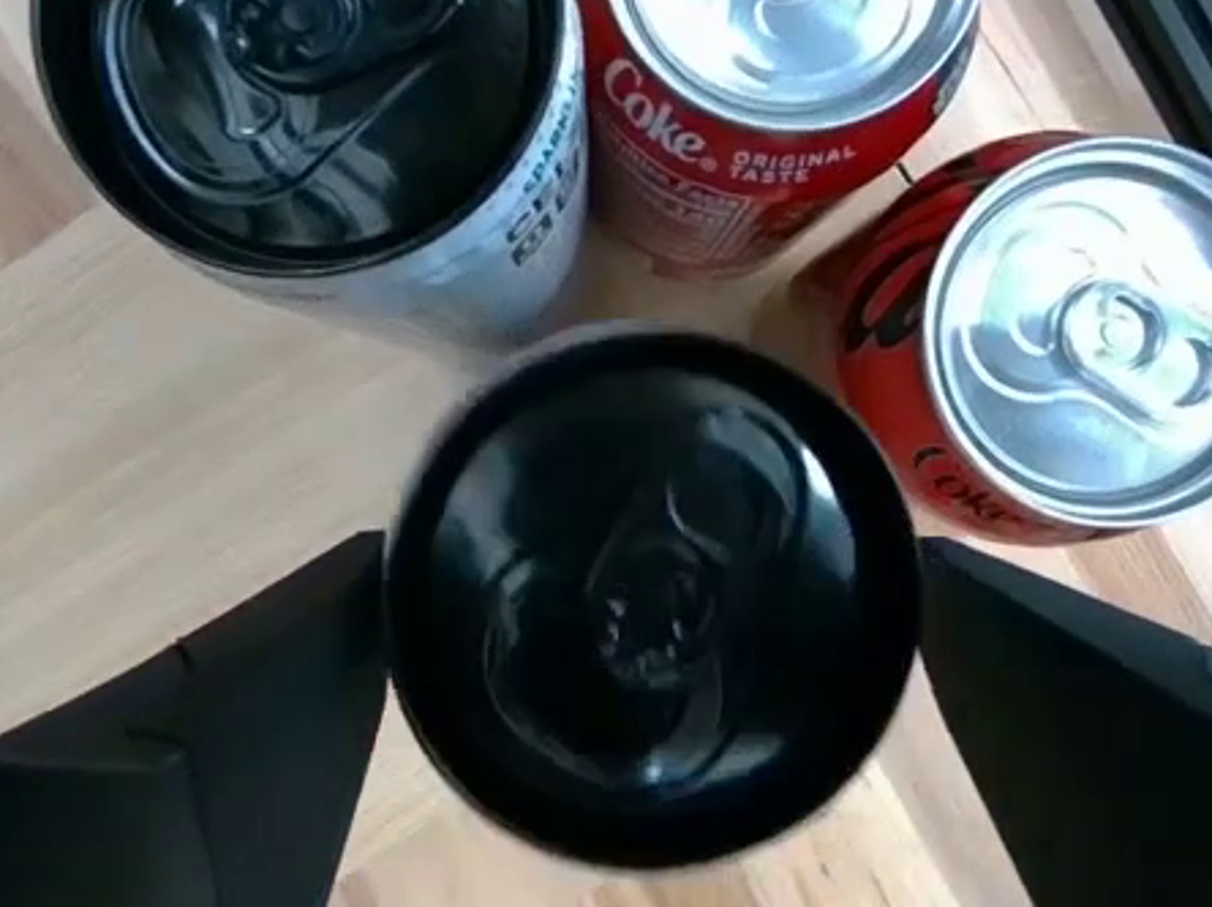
Prompt: Looking at the black-topped can located at (657, 570), how wide is it (millimetres)? Number only.
Response: 58

Prompt: Give an estimate of the distance between the tall can located at (1069, 298) and the black-topped can located at (657, 570). In millimetres, please. Number only.
Response: 75

